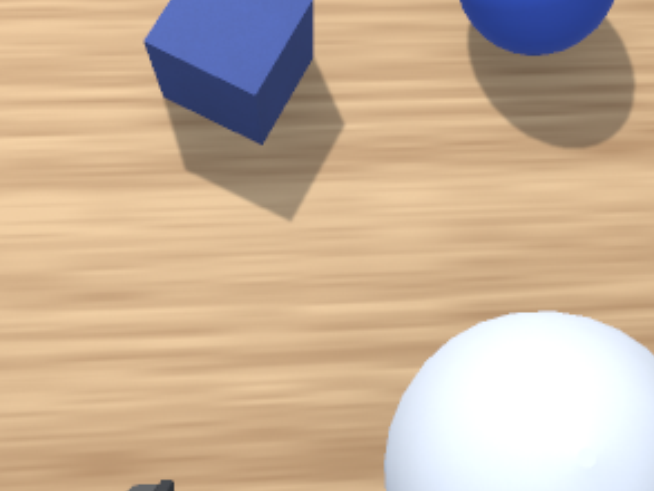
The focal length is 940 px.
### Say the depth of the ball @ (543, 474).
Roughly 16.1 centimeters.

### Find the distance between the spot at (97, 72) and the camera.
Roughly 25.6 centimeters.

### At what distance from the camera does the spot at (117, 443) appear?
Roughly 22.7 centimeters.

### what's the real distance the spot at (3, 282) to the ball @ (543, 474)
Roughly 14.4 centimeters.

